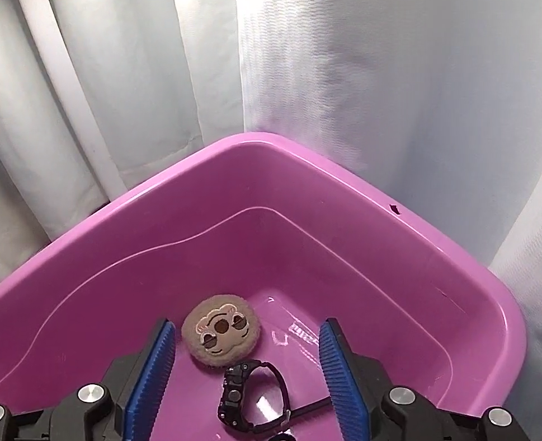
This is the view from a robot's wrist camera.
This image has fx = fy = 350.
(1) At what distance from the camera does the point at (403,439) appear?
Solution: 6.0 centimeters
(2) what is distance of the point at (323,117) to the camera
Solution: 20.4 centimeters
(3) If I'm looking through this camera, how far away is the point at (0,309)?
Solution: 18.0 centimeters
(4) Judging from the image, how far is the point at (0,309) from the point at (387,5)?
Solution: 30.2 centimeters
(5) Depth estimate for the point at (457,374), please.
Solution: 17.4 centimeters
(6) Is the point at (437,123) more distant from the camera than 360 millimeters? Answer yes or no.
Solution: no
